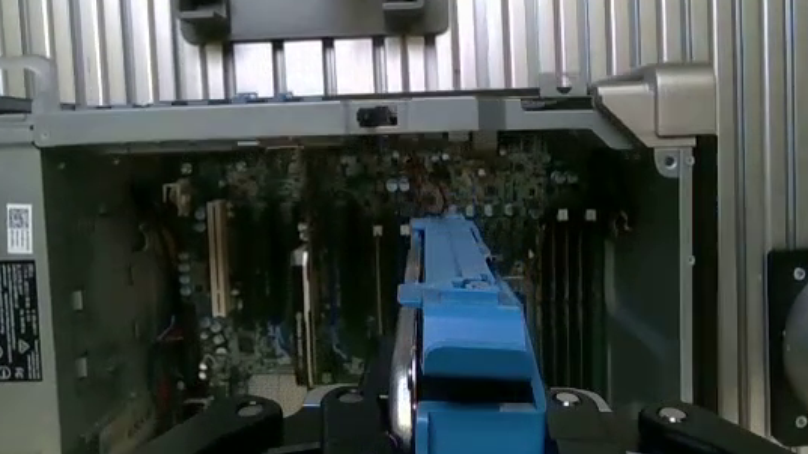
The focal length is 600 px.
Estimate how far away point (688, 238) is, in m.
0.306
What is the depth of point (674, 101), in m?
0.295
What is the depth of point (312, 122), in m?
0.293
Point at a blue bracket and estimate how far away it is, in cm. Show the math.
Pixel: (479, 450)
Opposite edges: (420, 370), (535, 360)
Apparent size = sqrt((535 - 420)**2 + (370 - 360)**2) = 115 px
Real size ~ 2.0 cm
Distance = focal length * real size / apparent size = 600 * 2.0 / 115 = 10.4 cm
